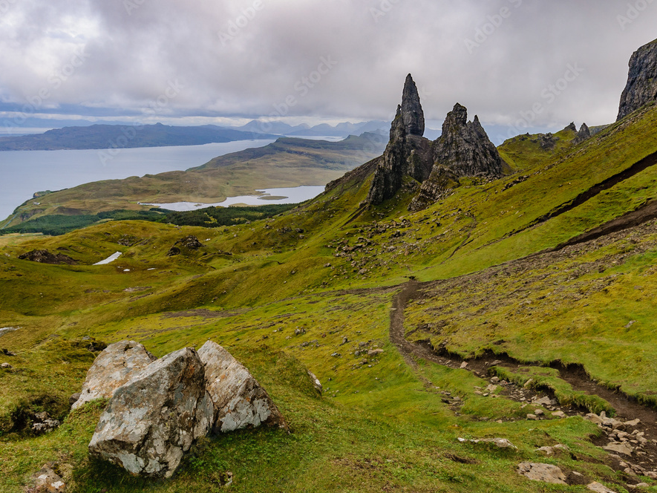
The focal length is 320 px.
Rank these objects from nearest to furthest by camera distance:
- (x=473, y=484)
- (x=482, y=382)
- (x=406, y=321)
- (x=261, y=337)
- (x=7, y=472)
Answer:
(x=7, y=472) < (x=473, y=484) < (x=482, y=382) < (x=406, y=321) < (x=261, y=337)

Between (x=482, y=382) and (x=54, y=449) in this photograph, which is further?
(x=482, y=382)

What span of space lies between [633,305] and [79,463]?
163ft

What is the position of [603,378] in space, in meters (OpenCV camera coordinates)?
(24.60, 11.80, 27.94)

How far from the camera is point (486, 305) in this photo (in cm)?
5285

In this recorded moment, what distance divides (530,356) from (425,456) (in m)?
22.1

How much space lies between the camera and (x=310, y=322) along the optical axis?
259ft

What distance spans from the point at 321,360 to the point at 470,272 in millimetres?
43639

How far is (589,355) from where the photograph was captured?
102 ft

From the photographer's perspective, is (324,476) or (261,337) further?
(261,337)

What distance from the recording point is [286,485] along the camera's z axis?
55.1 ft

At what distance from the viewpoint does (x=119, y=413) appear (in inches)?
645

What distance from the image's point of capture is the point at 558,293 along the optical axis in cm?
4530

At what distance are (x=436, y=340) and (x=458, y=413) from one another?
674 inches

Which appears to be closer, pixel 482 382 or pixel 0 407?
pixel 0 407

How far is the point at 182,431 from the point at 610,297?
152ft

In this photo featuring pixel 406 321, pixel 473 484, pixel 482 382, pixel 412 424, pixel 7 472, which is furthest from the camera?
pixel 406 321

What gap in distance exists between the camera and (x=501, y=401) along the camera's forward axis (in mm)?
30848

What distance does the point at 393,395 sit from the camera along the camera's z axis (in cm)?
3853

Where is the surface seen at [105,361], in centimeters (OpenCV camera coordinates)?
(-1709, 886, 2508)

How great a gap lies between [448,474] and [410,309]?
5072cm

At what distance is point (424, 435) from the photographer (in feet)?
83.1

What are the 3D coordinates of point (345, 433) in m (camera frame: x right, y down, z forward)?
(1.27, 13.59, 23.22)
